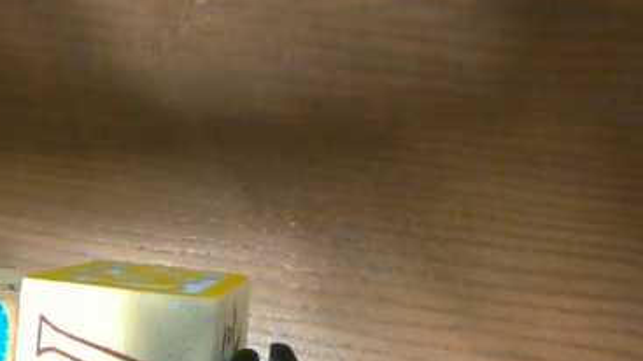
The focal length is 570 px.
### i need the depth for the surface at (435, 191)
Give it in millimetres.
183

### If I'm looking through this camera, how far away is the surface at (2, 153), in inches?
7.1

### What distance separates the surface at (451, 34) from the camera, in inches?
7.4

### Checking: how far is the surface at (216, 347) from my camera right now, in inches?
3.2

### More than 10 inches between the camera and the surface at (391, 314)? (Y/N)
N

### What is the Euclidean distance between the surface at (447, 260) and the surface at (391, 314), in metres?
0.024

